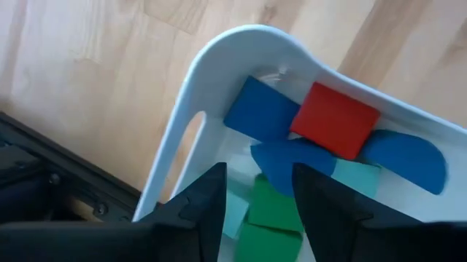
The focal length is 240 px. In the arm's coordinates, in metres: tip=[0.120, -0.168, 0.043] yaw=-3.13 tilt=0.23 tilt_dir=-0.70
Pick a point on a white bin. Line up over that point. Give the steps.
White bin: at (250, 48)
Spot straight below the gripper: (261, 155)
Gap right in the picture ~ -0.003 m
Gap up in the picture ~ 0.056 m
Picture right, in the arm's axes = (cos(yaw), sin(yaw)) = (cos(-3.13), sin(-3.13)) = (-1.000, -0.012)
Picture up, in the arm's axes = (-sin(yaw), cos(yaw)) = (0.012, -1.000)
Move = gap right * picture right + gap up * picture up = -0.003 * (-1.000, -0.012) + 0.056 * (0.012, -1.000) = (0.004, -0.056) m
New position = tip + move = (0.120, -0.168) + (0.004, -0.056) = (0.124, -0.224) m
Distance to move = sqrt(0.004**2 + (-0.056)**2) = 0.056 m
Lined up before the move (within 0.02 m)? 0.056 >= 0.02, so no
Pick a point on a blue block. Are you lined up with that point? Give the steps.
Blue block: at (263, 111)
Spot straight below the gripper: (261, 155)
Gap right in the picture ~ 0.000 m
Gap up in the picture ~ 0.026 m
Picture right, in the arm's axes = (cos(yaw), sin(yaw)) = (cos(-3.13), sin(-3.13)) = (-1.000, -0.012)
Picture up, in the arm's axes = (-sin(yaw), cos(yaw)) = (0.012, -1.000)
Move = gap right * picture right + gap up * picture up = 0.000 * (-1.000, -0.012) + 0.026 * (0.012, -1.000) = (0.000, -0.026) m
New position = tip + move = (0.120, -0.168) + (0.000, -0.026) = (0.120, -0.194) m
Distance to move = sqrt(0.000**2 + (-0.026)**2) = 0.026 m
Lined up (within 0.02 m)? 0.026 >= 0.02, so no
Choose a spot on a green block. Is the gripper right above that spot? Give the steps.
Green block: at (266, 244)
Spot straight below the gripper: (261, 155)
Gap right in the picture ~ 0.004 m
Gap up in the picture ~ -0.061 m
Picture right, in the arm's axes = (cos(yaw), sin(yaw)) = (cos(-3.13), sin(-3.13)) = (-1.000, -0.012)
Picture up, in the arm's axes = (-sin(yaw), cos(yaw)) = (0.012, -1.000)
Move = gap right * picture right + gap up * picture up = 0.004 * (-1.000, -0.012) + (-0.061) * (0.012, -1.000) = (-0.005, 0.061) m
New position = tip + move = (0.120, -0.168) + (-0.005, 0.061) = (0.115, -0.107) m
Distance to move = sqrt((-0.005)**2 + 0.061**2) = 0.061 m
Lined up (within 0.02 m)? 0.061 >= 0.02, so no
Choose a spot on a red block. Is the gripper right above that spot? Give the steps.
Red block: at (334, 120)
Spot straight below the gripper: (261, 155)
Gap right in the picture ~ 0.037 m
Gap up in the picture ~ 0.023 m
Picture right, in the arm's axes = (cos(yaw), sin(yaw)) = (cos(-3.13), sin(-3.13)) = (-1.000, -0.012)
Picture up, in the arm's axes = (-sin(yaw), cos(yaw)) = (0.012, -1.000)
Move = gap right * picture right + gap up * picture up = 0.037 * (-1.000, -0.012) + 0.023 * (0.012, -1.000) = (-0.037, -0.023) m
New position = tip + move = (0.120, -0.168) + (-0.037, -0.023) = (0.083, -0.191) m
Distance to move = sqrt((-0.037)**2 + (-0.023)**2) = 0.044 m
Lined up (within 0.02 m)? 0.044 >= 0.02, so no
